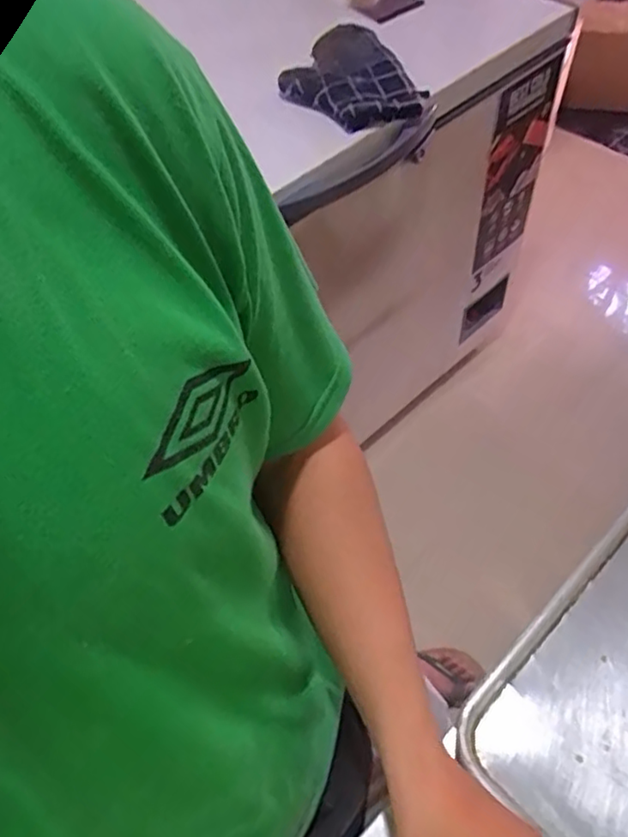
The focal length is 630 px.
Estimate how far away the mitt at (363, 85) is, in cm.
105.3
